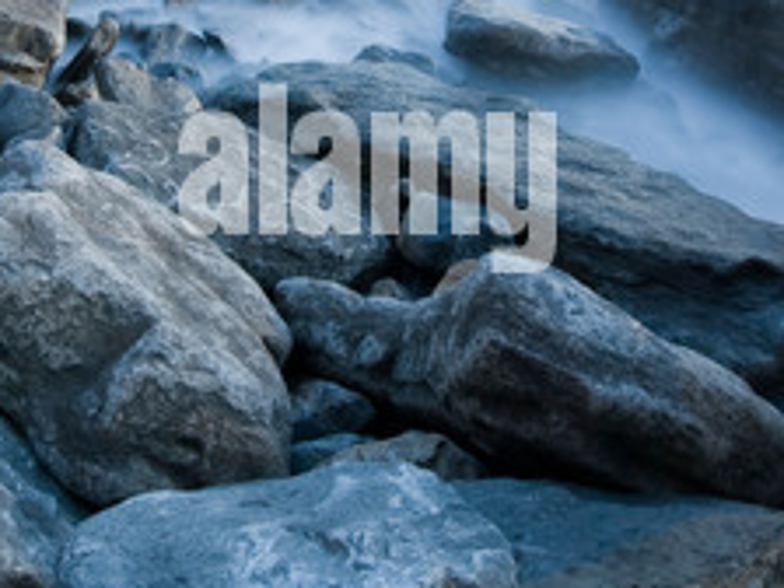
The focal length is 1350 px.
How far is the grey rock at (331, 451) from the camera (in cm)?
362.5
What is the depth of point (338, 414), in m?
3.859
